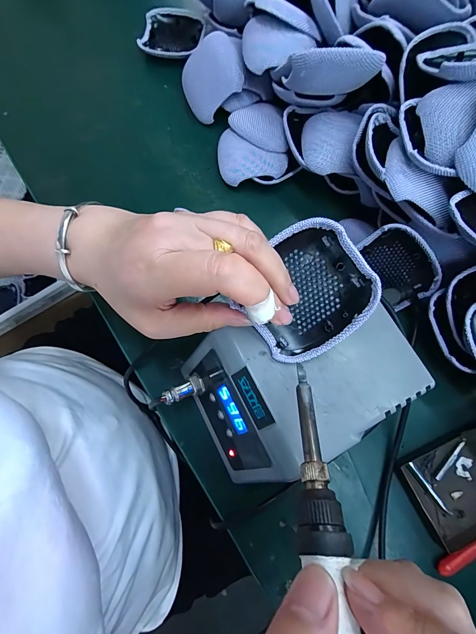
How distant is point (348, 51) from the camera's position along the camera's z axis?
254 mm

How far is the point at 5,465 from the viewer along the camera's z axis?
19.1cm

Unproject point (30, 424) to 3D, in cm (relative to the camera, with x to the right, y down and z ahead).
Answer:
(-15.2, 7.9, 22.5)

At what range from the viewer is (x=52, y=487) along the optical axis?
211 mm

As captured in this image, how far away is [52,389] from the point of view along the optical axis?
0.333 meters

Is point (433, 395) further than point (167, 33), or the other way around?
point (167, 33)

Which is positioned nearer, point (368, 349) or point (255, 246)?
point (255, 246)

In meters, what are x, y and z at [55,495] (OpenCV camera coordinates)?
(-0.125, 0.122, 0.210)

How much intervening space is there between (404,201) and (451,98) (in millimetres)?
84

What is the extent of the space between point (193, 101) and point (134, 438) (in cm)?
40.0

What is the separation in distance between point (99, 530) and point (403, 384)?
28.3 centimetres

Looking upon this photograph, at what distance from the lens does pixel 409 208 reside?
0.252 m

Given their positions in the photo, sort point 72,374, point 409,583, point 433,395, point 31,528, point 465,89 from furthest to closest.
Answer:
point 72,374 → point 433,395 → point 465,89 → point 31,528 → point 409,583

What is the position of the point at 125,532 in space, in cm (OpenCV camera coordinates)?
(-10.7, 20.6, 29.3)

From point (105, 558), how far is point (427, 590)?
0.268 metres

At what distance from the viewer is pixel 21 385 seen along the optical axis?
1.052 feet

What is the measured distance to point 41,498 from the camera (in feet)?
0.650

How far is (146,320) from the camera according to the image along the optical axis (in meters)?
0.195

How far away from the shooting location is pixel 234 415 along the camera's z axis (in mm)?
233

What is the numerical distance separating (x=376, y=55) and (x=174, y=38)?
28.7 centimetres

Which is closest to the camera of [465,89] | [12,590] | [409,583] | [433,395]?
[409,583]

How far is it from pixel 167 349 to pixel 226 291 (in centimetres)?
17.4

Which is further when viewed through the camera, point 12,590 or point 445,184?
point 445,184
